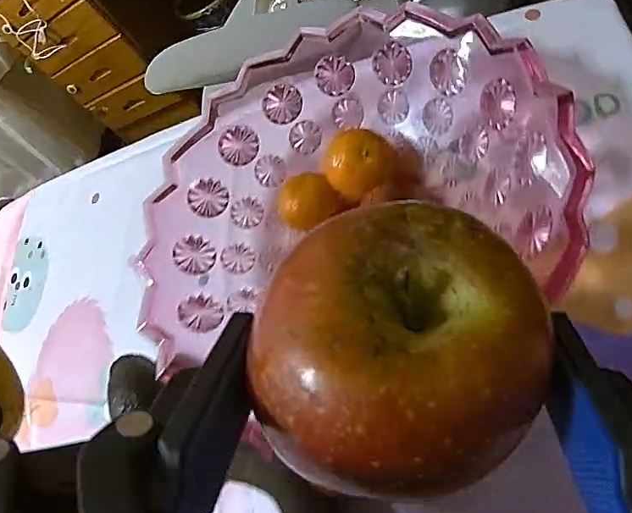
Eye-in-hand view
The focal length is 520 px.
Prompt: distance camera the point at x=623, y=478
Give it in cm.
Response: I'd estimate 6.6 cm.

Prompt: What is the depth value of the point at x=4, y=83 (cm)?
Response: Approximately 131.6 cm.

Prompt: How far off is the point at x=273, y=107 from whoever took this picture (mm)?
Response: Close to 358 mm.

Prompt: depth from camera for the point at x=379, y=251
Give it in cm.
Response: Somewhere near 10.2 cm.

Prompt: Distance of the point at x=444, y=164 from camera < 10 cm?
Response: no

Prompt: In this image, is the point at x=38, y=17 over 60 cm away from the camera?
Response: yes

